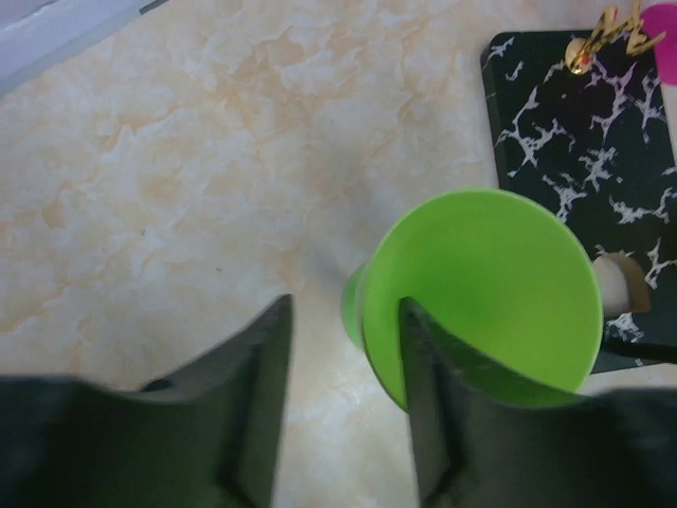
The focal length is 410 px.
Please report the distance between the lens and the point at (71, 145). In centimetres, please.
28.6 cm

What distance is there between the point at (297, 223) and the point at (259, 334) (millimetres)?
197 mm

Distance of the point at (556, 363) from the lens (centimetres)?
15.3 cm

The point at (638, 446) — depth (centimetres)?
3.2 cm

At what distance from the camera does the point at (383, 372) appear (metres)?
0.143 m

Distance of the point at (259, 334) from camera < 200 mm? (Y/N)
Y

